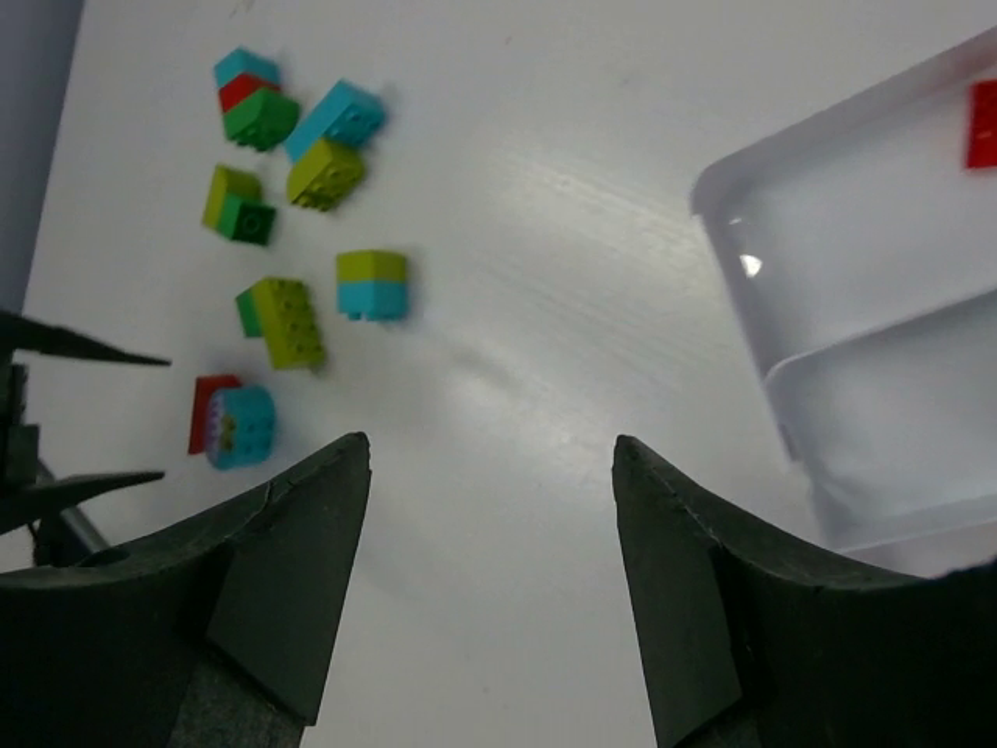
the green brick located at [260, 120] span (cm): 5.1
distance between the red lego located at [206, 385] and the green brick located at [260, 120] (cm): 19.9
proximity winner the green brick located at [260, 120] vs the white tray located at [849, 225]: white tray
